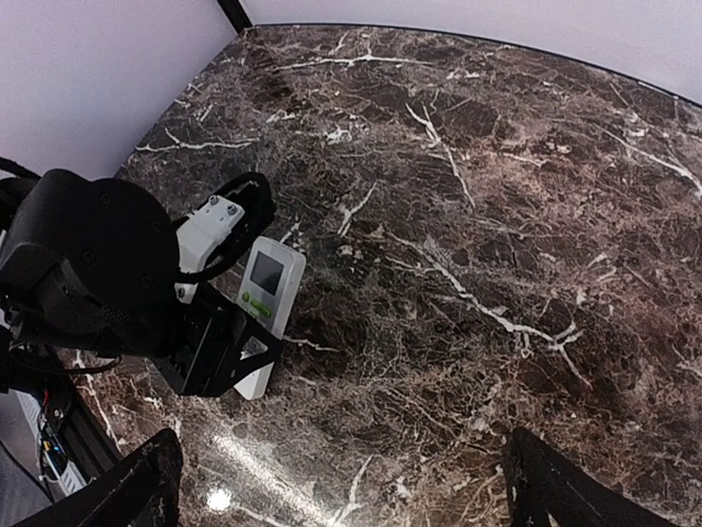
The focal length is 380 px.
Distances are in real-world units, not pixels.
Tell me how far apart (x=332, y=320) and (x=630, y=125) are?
0.399 m

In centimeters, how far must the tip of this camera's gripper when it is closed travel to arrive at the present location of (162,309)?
16.4

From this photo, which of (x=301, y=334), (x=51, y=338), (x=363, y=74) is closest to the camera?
(x=51, y=338)

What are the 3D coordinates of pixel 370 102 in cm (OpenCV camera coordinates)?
(3.8, -20.6, 44.8)

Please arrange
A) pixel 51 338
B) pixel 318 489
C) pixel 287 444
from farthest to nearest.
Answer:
pixel 287 444, pixel 318 489, pixel 51 338

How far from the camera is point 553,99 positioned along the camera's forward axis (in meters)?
0.368

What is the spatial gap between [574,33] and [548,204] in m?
0.278

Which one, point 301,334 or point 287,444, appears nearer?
point 287,444

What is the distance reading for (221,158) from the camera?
0.492 m

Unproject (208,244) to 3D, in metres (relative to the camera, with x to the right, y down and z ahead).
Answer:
(-0.084, -0.013, 0.229)

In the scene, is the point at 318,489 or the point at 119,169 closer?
the point at 318,489

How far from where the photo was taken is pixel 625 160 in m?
0.309

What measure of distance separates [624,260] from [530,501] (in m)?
0.292

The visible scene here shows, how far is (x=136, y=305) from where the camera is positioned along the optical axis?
0.419 ft

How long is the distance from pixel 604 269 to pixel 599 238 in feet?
0.101

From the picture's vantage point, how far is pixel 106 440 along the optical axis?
14.07 inches

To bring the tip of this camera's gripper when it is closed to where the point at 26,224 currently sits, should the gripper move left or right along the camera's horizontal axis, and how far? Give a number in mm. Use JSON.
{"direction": "left", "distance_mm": 109}

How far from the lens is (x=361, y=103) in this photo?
0.452 m

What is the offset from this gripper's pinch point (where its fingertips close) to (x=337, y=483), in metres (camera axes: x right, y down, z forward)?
(-0.003, 0.129, 0.182)

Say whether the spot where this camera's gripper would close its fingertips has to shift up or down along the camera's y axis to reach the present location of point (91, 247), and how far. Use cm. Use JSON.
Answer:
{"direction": "up", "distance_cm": 5.8}

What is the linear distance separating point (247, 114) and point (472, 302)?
41.5cm

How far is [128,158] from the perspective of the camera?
1.936 feet

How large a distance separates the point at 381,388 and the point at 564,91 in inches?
15.68

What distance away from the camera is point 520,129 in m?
0.365

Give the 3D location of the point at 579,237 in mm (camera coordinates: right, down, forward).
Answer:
(220, -25, 297)

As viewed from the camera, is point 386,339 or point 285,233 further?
point 285,233

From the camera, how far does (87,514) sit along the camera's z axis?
5.0cm
